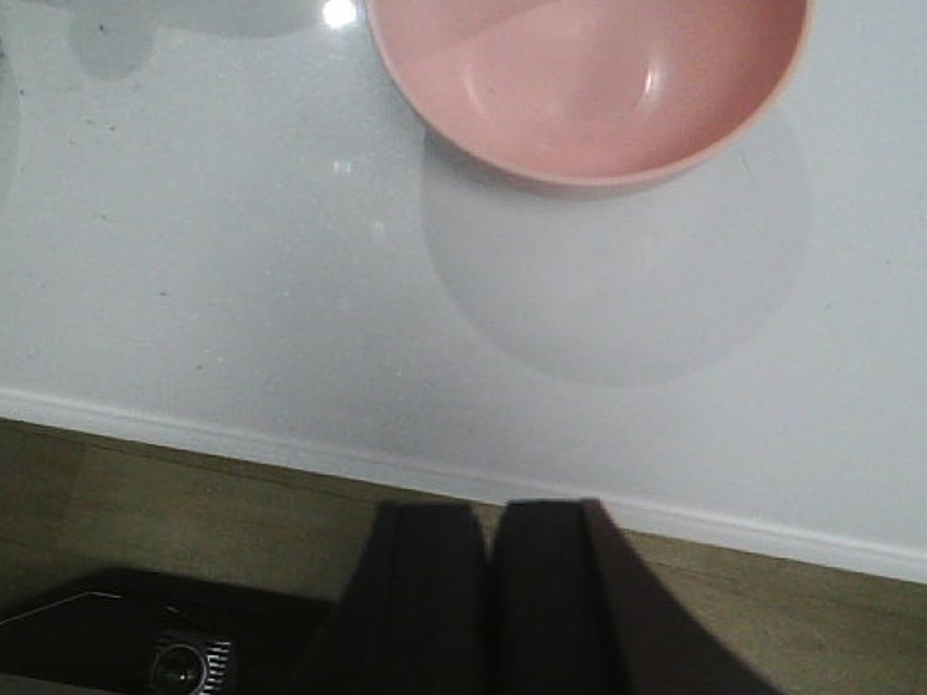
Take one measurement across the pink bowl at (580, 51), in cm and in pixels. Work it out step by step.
True size ≈ 12.7 cm
Edge pixels: (380, 51), (797, 51)
Apparent size = 797 − 380 = 417 px
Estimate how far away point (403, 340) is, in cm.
30.3
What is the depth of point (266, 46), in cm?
33.0
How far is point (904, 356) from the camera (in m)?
0.30
